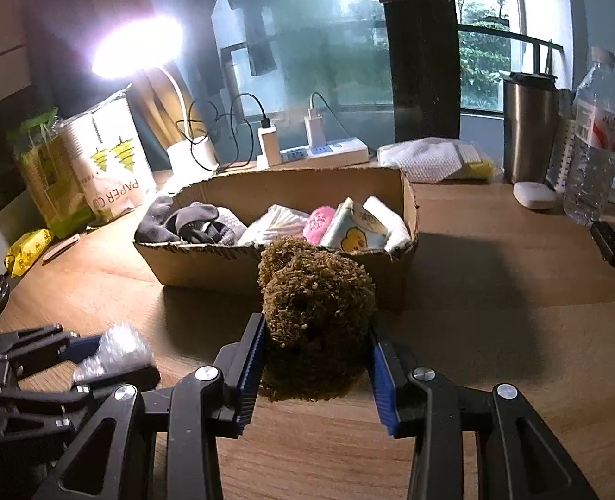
What depth would a depth sensor at the camera report for the spot at pixel column 203, row 233? No need to be exact.
approximately 273 millimetres
What depth would a depth sensor at the camera report for the spot at pixel column 398, row 135? No need to be exact.
approximately 574 millimetres
What depth would a depth sensor at the camera report for the spot at pixel column 280, row 329? No need to be exact.
approximately 106 millimetres
What depth would a depth sensor at the camera report for the spot at pixel column 161, row 141? No need to be exact.
approximately 552 millimetres
